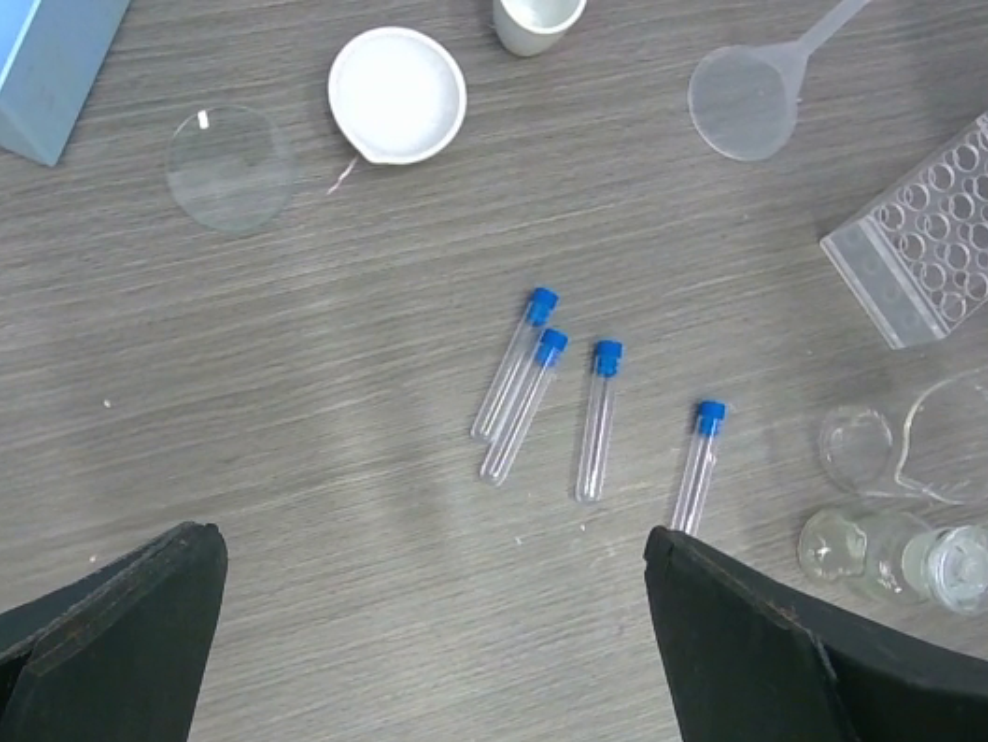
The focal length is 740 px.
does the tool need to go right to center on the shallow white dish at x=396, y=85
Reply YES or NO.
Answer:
NO
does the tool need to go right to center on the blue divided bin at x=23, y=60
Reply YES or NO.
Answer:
NO
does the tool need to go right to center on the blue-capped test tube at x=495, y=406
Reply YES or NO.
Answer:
YES
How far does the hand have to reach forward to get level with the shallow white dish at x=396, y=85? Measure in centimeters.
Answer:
28.3cm
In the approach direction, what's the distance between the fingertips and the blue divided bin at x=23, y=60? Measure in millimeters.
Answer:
219mm
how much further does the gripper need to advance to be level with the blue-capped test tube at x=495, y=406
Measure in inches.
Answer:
6.9in
